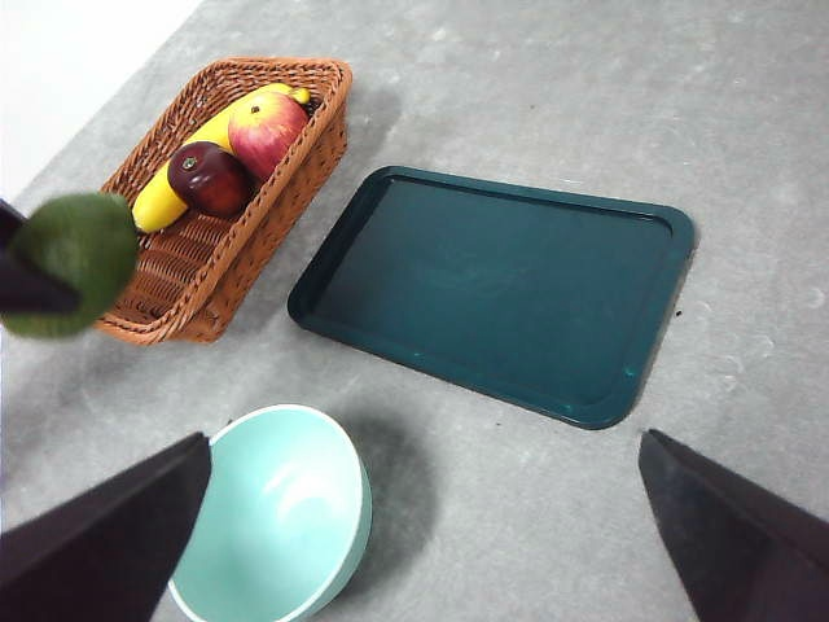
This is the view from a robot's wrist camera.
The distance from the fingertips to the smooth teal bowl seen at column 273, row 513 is 11.1 in.
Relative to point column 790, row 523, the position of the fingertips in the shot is higher.
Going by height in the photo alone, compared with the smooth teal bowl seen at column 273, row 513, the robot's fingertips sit higher.
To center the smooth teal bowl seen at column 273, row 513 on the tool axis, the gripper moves 3.8 in to the left and 7.1 in down.
